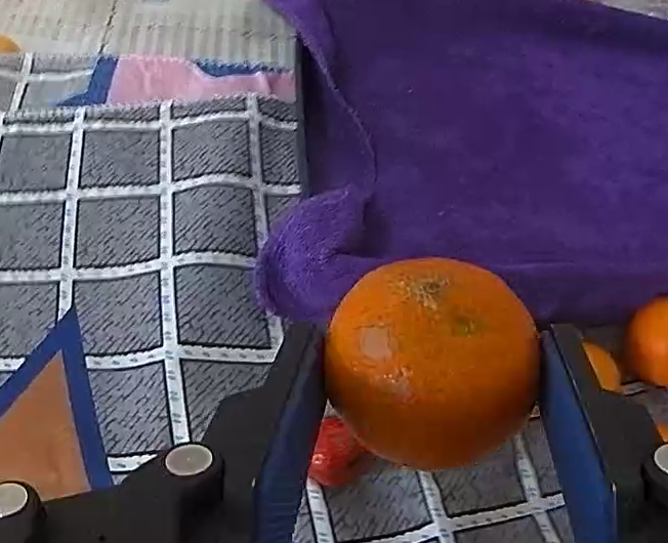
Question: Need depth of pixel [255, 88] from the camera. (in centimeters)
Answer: about 30.3 cm

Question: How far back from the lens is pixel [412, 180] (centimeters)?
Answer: about 28.7 cm

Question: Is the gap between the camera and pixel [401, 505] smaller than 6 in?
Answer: no

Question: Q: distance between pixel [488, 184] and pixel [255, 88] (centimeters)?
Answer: about 12.4 cm

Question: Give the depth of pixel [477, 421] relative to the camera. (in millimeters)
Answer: about 102 mm

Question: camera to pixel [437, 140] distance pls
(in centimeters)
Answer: about 30.4 cm

